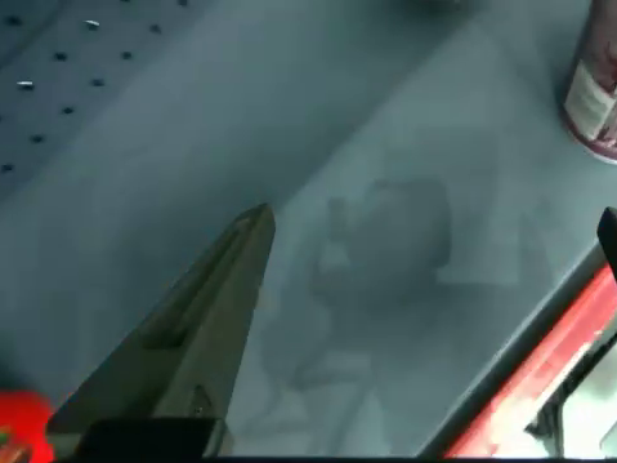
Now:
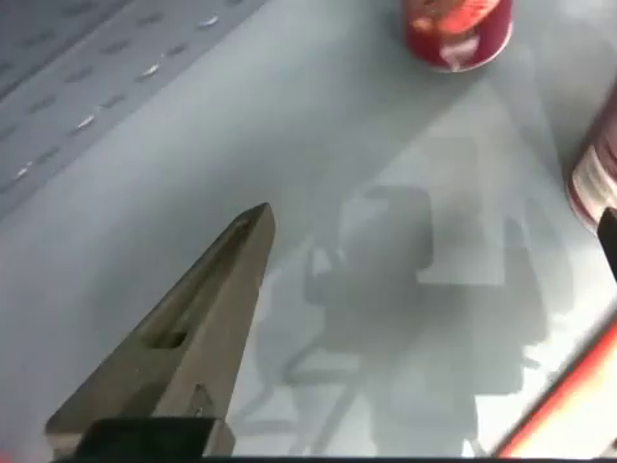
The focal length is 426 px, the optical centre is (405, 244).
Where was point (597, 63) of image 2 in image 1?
out of view
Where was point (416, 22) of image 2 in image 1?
out of view
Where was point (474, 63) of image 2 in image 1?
out of view
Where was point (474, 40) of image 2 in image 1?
out of view
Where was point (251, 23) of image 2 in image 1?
out of view
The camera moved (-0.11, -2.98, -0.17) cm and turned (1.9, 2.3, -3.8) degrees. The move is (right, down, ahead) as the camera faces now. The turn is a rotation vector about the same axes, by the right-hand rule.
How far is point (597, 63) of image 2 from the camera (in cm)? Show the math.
Same point in image 1: out of view, so can't triangulate
Depth by eye ~ 24.4 cm
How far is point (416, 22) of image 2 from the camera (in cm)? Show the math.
Same point in image 1: out of view, so can't triangulate
Depth by eye ~ 23.4 cm
